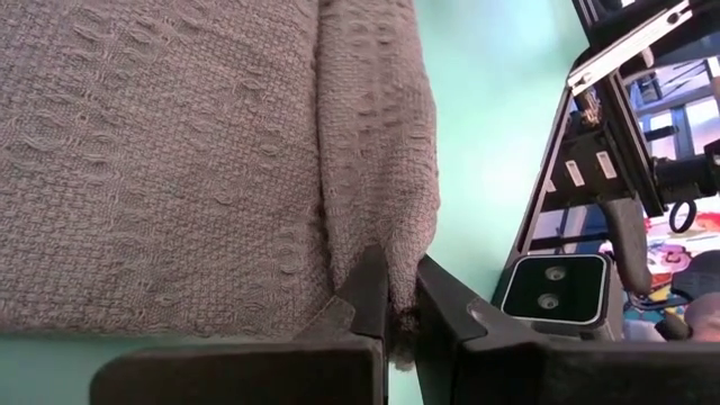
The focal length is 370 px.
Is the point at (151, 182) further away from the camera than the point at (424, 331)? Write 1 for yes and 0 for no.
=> 1
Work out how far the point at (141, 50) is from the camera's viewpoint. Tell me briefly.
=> It's about 110 millimetres away.
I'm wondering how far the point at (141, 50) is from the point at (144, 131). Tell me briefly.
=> That's roughly 25 millimetres.
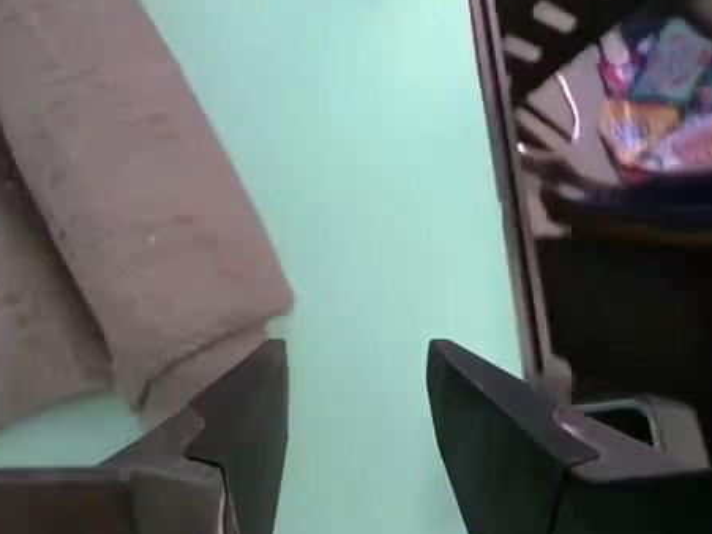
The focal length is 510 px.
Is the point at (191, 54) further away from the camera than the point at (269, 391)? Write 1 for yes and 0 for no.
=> 1
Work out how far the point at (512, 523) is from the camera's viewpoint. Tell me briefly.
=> It's about 73 millimetres away.
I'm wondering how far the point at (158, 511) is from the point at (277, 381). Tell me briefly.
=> That's roughly 48 millimetres.
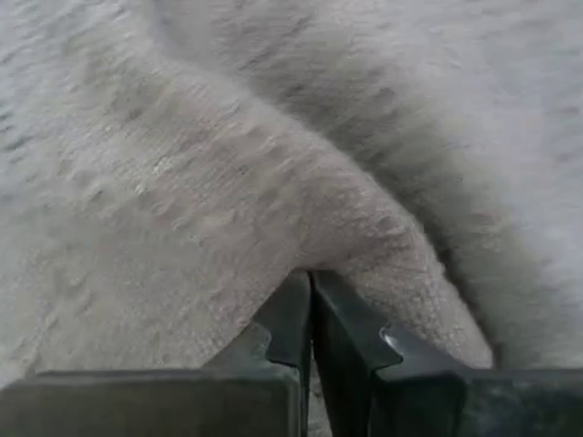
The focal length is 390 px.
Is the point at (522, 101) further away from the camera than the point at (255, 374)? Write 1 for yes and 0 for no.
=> 1
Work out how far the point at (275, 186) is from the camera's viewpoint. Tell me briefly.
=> It's about 100 millimetres away.
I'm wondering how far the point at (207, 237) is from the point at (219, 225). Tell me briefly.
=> That's roughly 5 millimetres.
